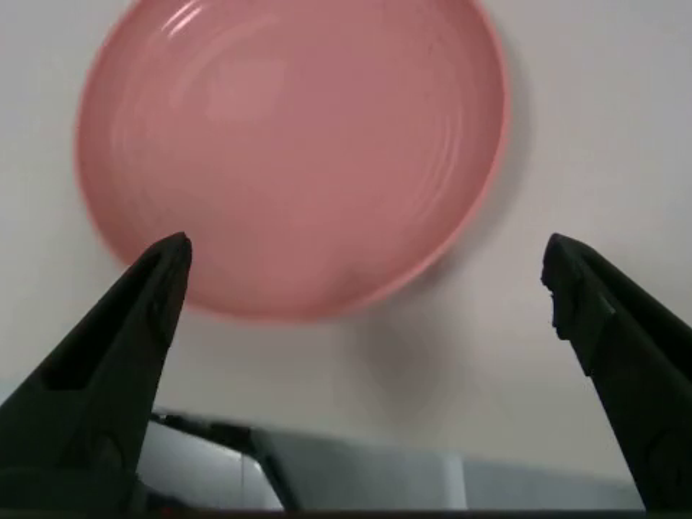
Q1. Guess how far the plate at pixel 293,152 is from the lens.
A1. approx. 7.7 inches

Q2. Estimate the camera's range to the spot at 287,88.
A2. approx. 8.0 inches

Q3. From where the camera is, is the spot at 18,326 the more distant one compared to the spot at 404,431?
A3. yep

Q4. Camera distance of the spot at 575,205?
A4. approx. 6.9 inches

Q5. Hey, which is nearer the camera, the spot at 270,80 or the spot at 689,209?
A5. the spot at 689,209

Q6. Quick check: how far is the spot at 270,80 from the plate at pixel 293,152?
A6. approx. 1.4 inches

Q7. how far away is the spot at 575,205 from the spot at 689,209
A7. approx. 1.5 inches

